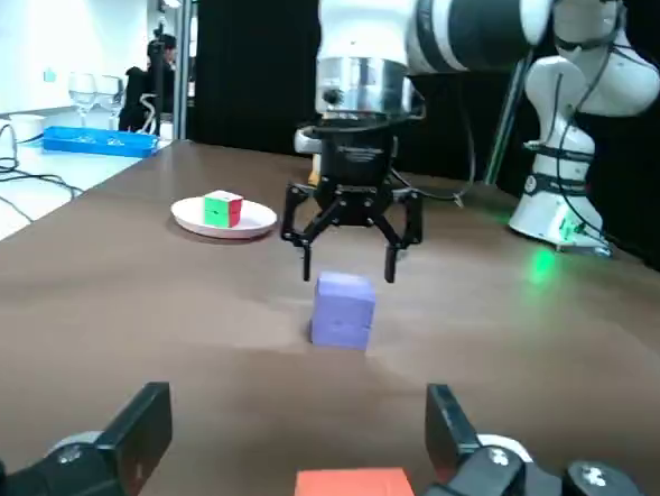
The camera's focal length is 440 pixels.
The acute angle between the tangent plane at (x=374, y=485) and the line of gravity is 88 deg.
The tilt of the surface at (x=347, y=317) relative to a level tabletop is 88 deg.
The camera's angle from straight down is 70 deg.
